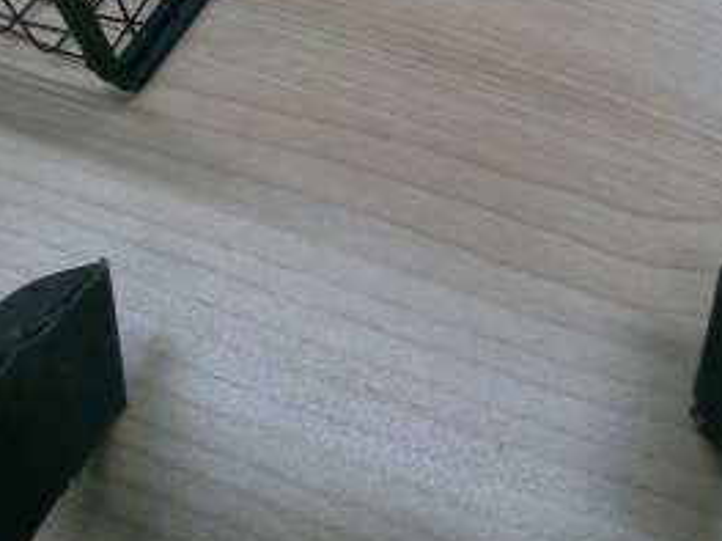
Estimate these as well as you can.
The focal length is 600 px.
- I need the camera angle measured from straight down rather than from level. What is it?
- 24°
